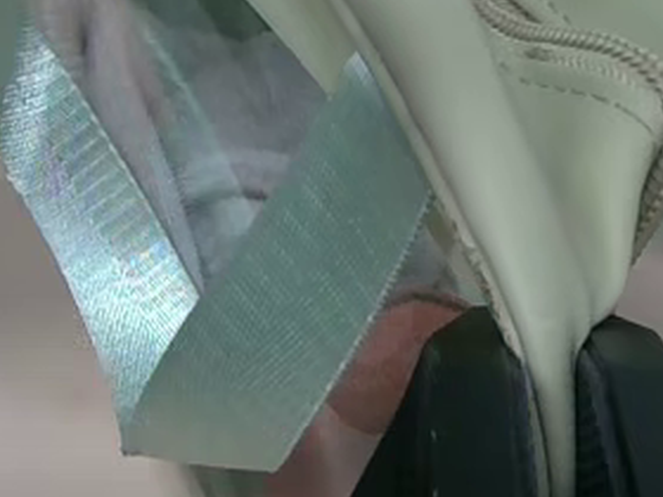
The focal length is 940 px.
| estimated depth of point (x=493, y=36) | 0.110 m |
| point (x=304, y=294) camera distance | 0.106 m |
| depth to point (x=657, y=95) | 0.098 m |
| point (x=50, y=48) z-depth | 0.180 m |
